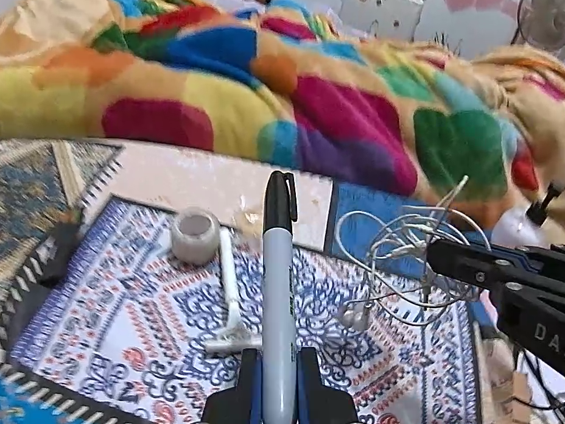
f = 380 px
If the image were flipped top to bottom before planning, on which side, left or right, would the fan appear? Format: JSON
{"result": "right"}
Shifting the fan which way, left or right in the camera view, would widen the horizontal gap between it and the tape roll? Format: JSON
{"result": "right"}
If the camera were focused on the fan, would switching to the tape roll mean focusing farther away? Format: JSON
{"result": "no"}
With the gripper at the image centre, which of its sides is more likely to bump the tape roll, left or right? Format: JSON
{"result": "left"}
